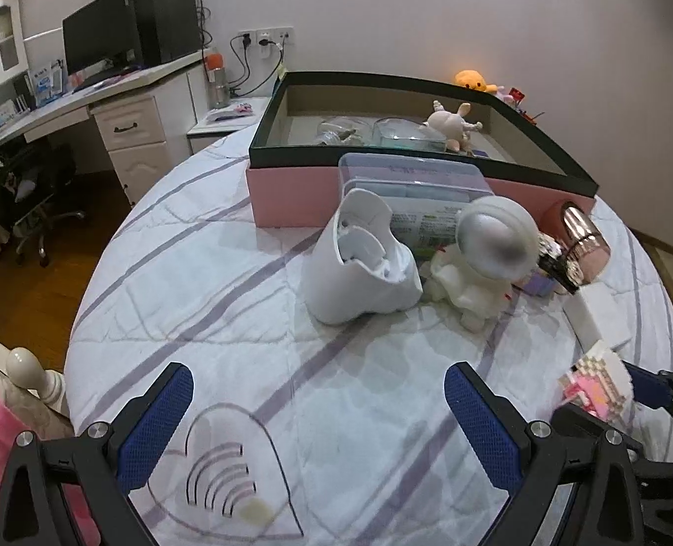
Input: How far back from the lens is the spot at <215, 487> (inches)? No need to be exact.
Output: approximately 4in
Input: How much distance separates the camera from the spot at <115, 411> (inches)? No need to be exact.
Output: approximately 4in
Input: Okay, the spot at <400, 41> versus the spot at <487, 223>: which one's closer to the camera?
Output: the spot at <487, 223>
Input: distance camera the spot at <115, 125>
Give it in inches. No need to be exact.
Output: approximately 30in
